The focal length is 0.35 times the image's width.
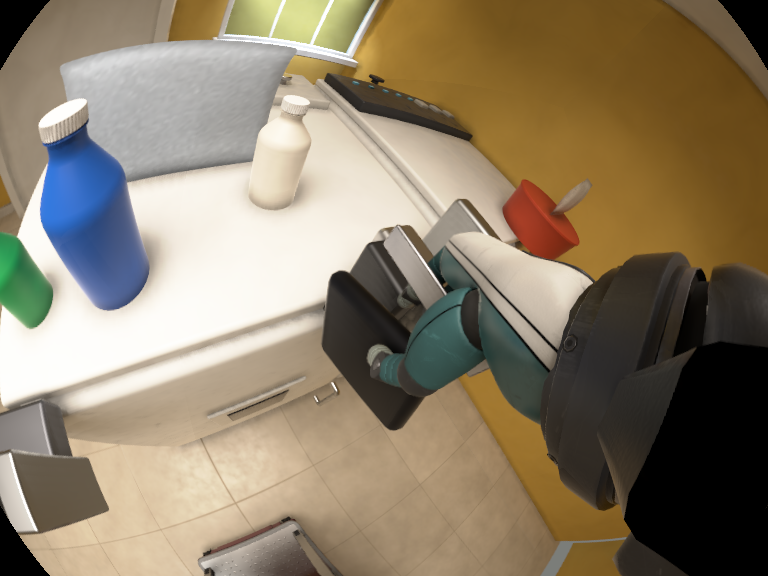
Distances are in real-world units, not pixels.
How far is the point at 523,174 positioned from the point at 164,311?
1.426 meters

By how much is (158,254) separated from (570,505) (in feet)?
8.345

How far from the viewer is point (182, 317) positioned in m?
0.259

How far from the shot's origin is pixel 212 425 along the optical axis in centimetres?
71.8

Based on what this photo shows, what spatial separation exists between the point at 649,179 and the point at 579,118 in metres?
0.418

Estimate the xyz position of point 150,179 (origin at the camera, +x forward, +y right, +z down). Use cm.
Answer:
(32.0, -42.1, -19.6)

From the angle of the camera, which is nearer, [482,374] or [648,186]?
[648,186]

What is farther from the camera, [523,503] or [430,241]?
[523,503]

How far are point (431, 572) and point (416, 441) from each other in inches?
35.99

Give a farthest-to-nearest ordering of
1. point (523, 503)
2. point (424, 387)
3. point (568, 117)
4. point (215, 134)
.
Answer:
point (523, 503) → point (568, 117) → point (215, 134) → point (424, 387)

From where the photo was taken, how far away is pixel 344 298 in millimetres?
199

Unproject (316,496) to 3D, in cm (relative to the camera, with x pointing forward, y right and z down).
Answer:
(99.8, -33.2, 102.5)

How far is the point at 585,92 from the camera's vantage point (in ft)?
2.372

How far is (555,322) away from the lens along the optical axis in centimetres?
5.4

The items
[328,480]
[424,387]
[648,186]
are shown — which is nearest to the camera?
[424,387]

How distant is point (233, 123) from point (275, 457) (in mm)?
1324

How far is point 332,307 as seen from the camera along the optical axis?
0.216m

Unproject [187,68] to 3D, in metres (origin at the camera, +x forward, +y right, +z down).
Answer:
(0.215, -0.287, -0.320)

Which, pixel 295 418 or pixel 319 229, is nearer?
pixel 319 229

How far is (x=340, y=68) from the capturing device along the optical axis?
1800 mm

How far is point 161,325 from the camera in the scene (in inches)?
9.42

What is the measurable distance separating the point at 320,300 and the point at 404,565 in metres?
1.625

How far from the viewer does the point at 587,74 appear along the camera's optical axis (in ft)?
2.203
